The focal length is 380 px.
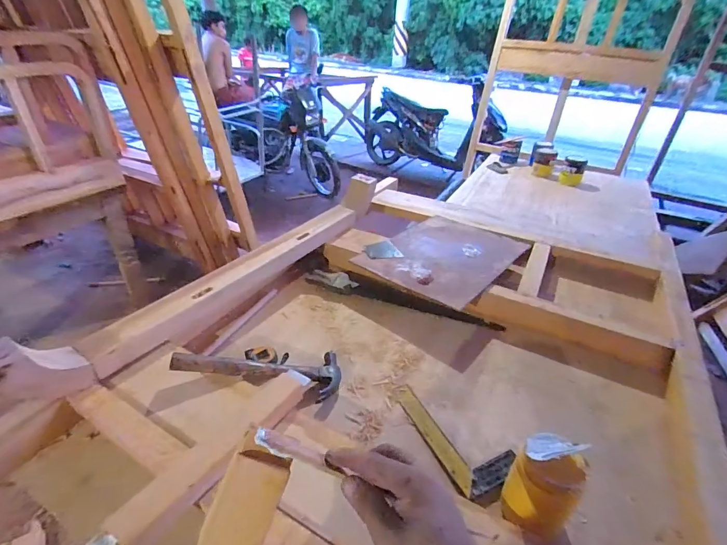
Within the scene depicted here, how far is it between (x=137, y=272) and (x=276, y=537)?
6.251ft

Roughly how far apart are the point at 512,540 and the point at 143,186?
2398mm

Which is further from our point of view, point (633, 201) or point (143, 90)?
point (143, 90)

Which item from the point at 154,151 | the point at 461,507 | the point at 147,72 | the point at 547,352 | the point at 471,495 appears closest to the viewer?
the point at 461,507

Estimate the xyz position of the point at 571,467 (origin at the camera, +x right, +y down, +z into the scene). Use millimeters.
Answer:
(274, 257, 507)

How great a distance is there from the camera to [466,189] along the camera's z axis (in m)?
1.721

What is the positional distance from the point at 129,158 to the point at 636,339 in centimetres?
275.6

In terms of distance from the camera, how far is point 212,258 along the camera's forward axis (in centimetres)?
229.5

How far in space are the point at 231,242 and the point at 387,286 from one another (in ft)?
5.184

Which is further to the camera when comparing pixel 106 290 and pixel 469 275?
pixel 106 290

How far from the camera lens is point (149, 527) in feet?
1.585

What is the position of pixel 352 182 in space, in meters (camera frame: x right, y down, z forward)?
(-0.037, -0.300, 1.287)

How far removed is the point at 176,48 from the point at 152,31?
0.096 meters

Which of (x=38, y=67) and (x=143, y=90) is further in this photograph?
(x=143, y=90)

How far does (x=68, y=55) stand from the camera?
59.69 inches

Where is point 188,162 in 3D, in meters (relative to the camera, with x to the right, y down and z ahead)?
(-0.890, -0.558, 1.950)

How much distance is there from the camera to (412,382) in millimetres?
813

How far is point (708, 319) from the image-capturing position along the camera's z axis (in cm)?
215.3

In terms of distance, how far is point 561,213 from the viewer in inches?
57.09

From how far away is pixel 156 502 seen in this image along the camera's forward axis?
51.1cm

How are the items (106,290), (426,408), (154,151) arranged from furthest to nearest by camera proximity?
(106,290), (154,151), (426,408)

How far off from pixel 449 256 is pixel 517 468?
63.3cm

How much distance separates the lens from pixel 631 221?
56.22 inches
